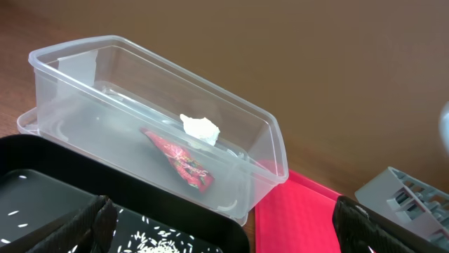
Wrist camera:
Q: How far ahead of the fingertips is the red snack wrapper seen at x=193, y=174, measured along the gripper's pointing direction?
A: 15.7 cm
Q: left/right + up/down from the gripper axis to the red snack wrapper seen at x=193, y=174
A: Left 3.8 cm; down 10.5 cm
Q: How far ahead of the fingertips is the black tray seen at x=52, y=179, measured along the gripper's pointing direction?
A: 12.1 cm
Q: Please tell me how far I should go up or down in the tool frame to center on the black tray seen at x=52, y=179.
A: Down 8.5 cm
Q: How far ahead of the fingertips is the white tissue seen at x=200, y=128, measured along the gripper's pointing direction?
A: 26.6 cm
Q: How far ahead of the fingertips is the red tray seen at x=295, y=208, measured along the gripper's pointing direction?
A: 22.3 cm
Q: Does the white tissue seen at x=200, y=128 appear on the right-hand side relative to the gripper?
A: No
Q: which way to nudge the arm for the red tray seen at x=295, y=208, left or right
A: Right
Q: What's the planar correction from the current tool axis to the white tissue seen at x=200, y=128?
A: Left 4.1 cm; down 9.6 cm
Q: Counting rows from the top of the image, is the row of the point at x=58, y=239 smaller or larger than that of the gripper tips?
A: Larger
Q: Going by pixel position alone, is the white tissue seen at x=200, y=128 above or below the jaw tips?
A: Above
